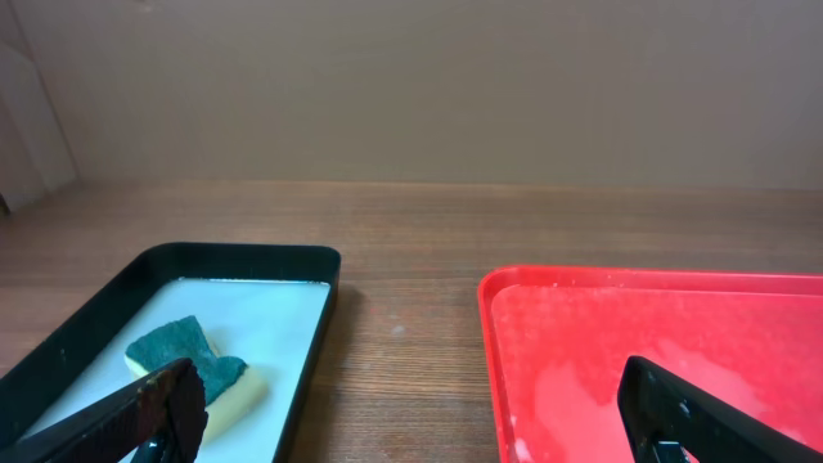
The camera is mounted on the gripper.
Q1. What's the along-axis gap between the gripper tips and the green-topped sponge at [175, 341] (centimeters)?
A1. 16.0 cm forward.

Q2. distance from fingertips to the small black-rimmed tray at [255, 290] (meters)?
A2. The small black-rimmed tray at [255, 290] is 0.331 m away.

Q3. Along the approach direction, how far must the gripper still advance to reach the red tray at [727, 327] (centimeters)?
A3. Roughly 20.8 cm ahead of the tips.

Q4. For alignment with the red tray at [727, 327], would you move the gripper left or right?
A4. Right, that's it.

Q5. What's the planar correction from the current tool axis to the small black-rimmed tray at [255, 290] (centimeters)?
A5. The alignment correction needed for the small black-rimmed tray at [255, 290] in the tool frame is 14.7 cm left and 14.8 cm down.

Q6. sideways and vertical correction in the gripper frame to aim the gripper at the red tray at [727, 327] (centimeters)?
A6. To line the gripper up with the red tray at [727, 327] in its own frame, it should move 26.6 cm right and 15.3 cm down.

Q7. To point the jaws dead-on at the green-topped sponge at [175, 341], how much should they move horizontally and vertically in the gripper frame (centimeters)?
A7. In gripper coordinates, pointing the fingers straight at the green-topped sponge at [175, 341] calls for a shift of 16.8 cm left and 12.7 cm down.

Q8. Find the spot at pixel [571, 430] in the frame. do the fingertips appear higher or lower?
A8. The fingertips are higher in the frame.

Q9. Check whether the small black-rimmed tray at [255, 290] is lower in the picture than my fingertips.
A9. No.

